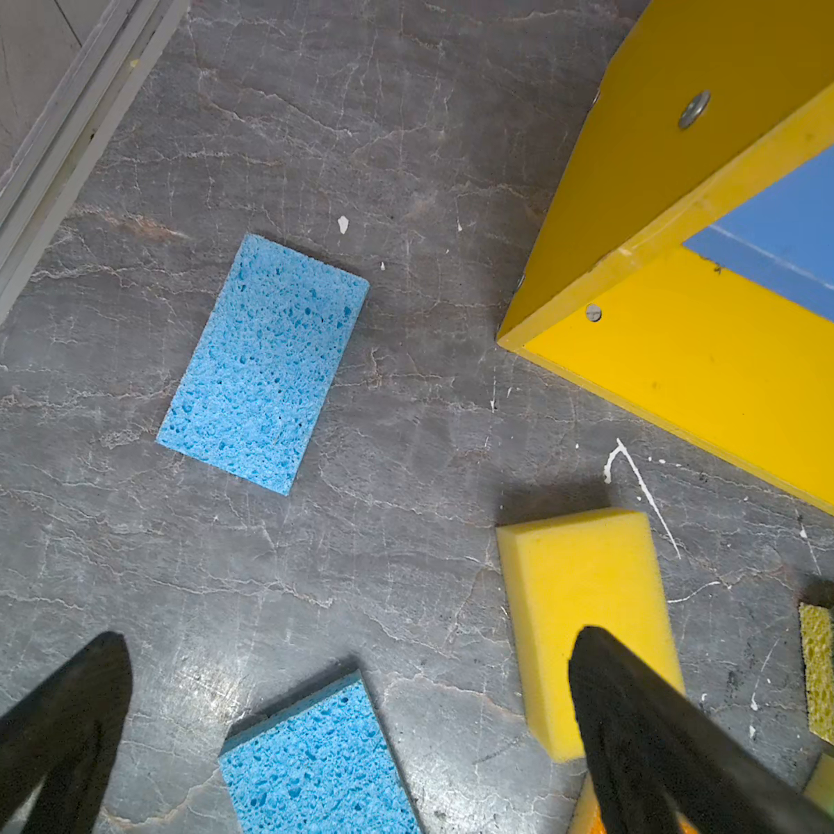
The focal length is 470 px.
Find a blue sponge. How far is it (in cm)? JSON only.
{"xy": [254, 386], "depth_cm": 25.2}
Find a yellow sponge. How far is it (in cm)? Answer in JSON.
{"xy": [578, 563], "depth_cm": 23.0}
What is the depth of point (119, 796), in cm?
23.2
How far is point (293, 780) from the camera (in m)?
0.223
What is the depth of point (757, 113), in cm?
11.3
